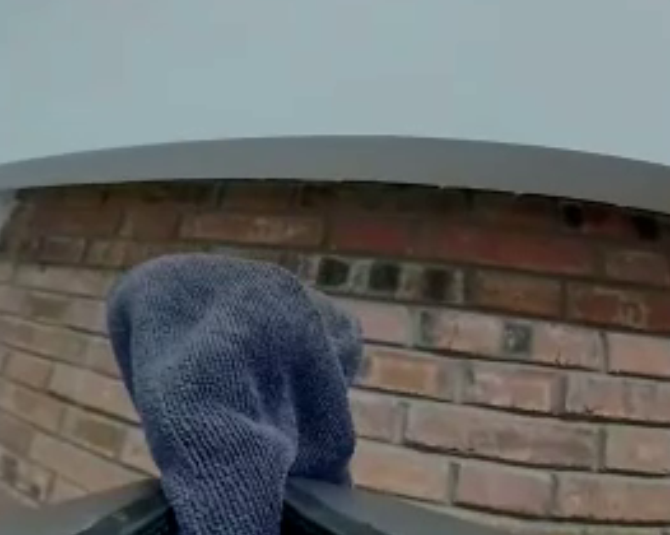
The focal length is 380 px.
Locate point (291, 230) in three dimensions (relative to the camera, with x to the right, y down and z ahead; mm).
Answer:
(-61, -53, 555)

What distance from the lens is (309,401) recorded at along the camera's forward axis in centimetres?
10.1

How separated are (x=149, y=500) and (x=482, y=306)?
1.544 ft

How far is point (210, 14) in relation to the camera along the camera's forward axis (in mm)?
532

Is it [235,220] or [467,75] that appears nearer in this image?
[467,75]

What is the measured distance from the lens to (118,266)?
0.569 m

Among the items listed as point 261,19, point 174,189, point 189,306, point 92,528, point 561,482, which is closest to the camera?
point 92,528

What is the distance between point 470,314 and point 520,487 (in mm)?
212

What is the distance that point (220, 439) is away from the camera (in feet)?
0.266

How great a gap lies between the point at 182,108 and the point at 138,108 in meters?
0.076

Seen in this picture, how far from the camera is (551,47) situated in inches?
17.08

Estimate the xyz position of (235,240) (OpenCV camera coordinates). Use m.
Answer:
(-0.145, -0.041, 0.559)

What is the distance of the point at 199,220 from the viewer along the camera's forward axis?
1.906 ft

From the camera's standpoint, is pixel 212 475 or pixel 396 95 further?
pixel 396 95

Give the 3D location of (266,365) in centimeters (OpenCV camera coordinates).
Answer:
(-1.7, 2.5, 9.6)

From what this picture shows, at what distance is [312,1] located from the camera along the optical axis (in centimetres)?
50.8

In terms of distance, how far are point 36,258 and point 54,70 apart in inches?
14.67

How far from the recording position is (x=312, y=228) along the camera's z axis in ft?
1.812

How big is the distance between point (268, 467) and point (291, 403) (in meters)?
0.019

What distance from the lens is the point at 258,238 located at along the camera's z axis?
1.824 feet

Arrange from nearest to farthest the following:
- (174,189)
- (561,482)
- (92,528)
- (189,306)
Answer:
(92,528) → (189,306) → (561,482) → (174,189)

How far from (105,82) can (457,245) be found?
57.9cm

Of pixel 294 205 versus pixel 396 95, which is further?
pixel 294 205
